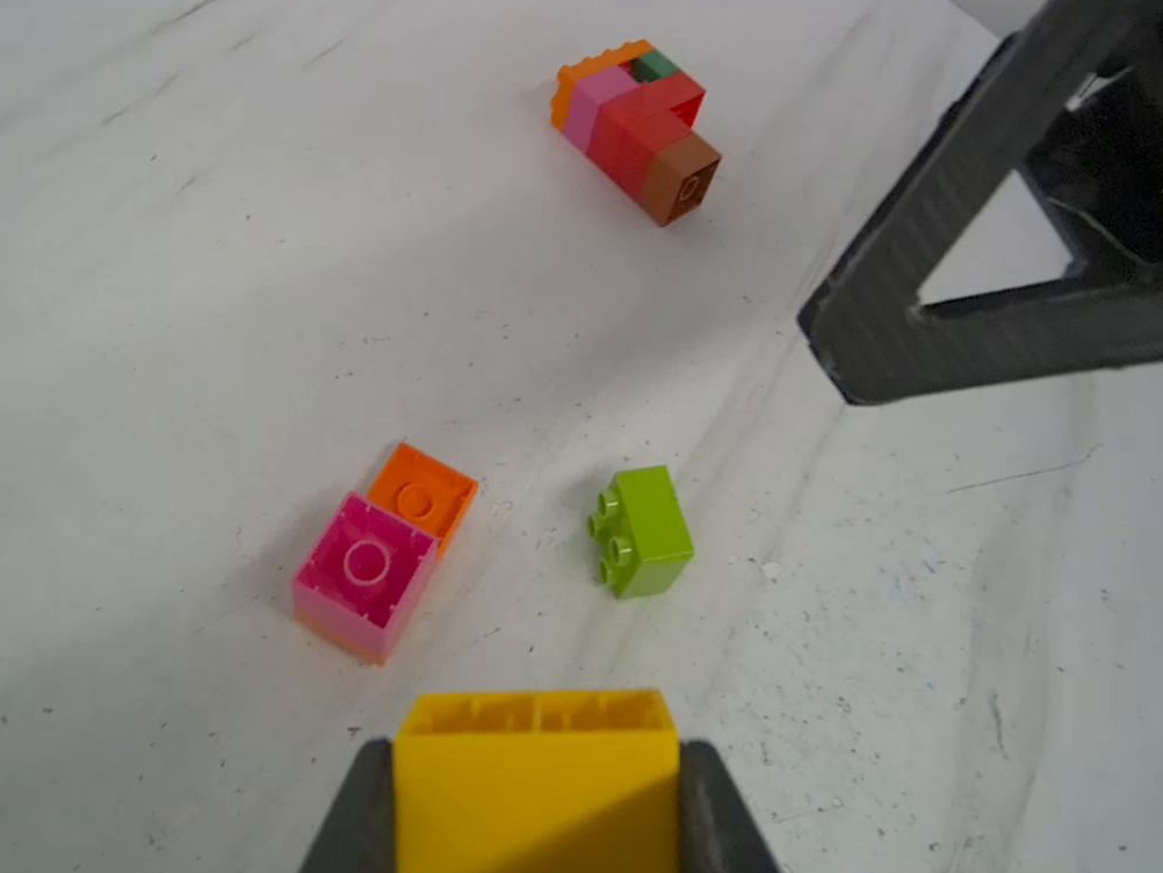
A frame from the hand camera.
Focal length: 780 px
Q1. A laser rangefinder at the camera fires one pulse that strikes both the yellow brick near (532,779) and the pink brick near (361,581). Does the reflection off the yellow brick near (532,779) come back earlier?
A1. Yes

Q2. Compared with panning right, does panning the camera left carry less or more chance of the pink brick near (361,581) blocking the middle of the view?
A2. More

